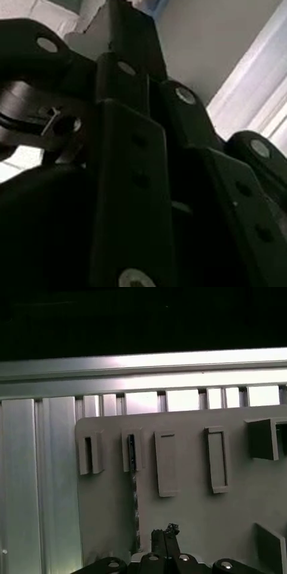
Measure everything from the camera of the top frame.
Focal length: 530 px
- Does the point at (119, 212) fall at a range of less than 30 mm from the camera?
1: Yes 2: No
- 2: No
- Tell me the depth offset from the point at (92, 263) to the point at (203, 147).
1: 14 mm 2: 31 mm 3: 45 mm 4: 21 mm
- 3: 45 mm
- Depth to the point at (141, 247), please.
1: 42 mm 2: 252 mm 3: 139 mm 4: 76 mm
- 4: 76 mm
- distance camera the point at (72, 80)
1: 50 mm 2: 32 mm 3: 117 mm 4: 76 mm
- 3: 117 mm
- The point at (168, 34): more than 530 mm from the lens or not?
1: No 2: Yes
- 1: No
